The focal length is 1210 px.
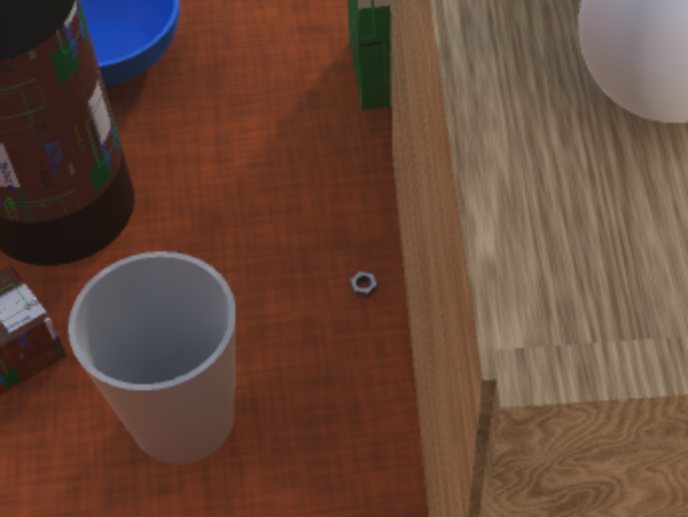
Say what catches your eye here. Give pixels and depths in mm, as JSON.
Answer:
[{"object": "ball", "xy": [680, 19], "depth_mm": 316}]

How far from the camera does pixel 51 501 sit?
1.990 feet

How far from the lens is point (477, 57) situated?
37.8 centimetres

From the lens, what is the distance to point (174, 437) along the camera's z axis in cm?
58.5

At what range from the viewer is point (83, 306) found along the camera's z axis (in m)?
0.566

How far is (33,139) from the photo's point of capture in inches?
24.20
